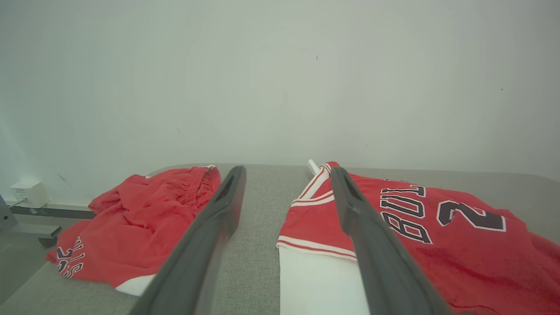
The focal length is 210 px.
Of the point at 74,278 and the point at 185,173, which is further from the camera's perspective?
the point at 185,173

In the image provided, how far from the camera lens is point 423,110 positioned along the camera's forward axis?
0.624m

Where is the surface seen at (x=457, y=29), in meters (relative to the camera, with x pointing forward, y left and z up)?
(0.542, -0.468, 0.361)

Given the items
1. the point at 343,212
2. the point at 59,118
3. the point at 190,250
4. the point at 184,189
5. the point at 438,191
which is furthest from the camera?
the point at 59,118

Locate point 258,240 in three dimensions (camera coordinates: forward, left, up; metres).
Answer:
(0.280, 0.030, -0.100)

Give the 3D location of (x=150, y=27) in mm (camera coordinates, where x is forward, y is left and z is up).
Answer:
(538, 340, 359)

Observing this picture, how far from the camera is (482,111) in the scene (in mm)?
624

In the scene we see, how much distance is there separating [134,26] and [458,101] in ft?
3.038

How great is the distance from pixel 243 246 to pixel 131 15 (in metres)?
0.648

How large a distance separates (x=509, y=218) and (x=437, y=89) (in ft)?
1.569

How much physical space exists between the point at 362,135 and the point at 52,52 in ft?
3.025

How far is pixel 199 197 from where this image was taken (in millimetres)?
357

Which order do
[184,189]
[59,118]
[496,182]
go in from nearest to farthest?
[184,189] → [496,182] → [59,118]

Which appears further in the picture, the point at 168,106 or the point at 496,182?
the point at 168,106

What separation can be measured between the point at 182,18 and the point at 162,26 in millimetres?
58

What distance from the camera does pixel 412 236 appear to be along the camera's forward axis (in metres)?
0.276

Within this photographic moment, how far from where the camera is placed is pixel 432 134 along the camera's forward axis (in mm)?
651

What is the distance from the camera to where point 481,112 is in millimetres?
626

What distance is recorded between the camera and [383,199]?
310mm

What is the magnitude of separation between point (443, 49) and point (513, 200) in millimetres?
422

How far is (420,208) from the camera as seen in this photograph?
0.294 meters

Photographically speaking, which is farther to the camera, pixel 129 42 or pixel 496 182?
pixel 129 42

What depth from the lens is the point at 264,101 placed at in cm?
61.1
